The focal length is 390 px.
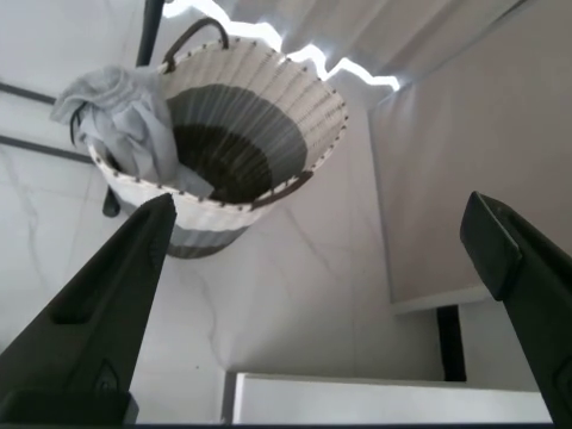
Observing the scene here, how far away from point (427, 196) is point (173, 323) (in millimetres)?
884

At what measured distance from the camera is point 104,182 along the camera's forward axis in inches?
39.64

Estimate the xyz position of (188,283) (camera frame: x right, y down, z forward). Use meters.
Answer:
(-0.261, 0.183, 1.035)

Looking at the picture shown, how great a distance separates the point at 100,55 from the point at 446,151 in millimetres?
1104

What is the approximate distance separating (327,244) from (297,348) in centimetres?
34.7

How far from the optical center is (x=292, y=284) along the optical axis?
1176 mm

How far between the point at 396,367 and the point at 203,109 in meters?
0.995

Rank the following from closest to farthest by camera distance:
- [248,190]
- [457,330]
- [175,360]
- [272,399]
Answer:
[272,399]
[175,360]
[248,190]
[457,330]

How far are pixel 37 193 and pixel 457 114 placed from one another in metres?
1.236

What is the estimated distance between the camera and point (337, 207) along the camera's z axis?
1.352m

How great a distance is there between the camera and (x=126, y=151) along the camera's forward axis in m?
0.638

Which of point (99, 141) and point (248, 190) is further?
point (248, 190)

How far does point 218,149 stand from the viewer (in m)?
1.073

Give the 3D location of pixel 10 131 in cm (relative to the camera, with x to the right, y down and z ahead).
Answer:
(-68.1, -20.5, 94.4)

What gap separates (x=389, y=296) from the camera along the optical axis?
1.327m

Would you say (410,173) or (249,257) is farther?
(410,173)

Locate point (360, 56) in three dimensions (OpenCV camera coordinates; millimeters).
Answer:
(296, -629, 1522)

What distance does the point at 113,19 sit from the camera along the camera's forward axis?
1168 mm

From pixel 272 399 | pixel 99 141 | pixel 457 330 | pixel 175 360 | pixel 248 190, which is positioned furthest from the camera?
pixel 457 330

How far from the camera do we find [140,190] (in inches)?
24.92

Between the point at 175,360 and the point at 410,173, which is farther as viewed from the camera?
the point at 410,173

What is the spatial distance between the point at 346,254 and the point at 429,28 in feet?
2.896

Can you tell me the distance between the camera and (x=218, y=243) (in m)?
0.915
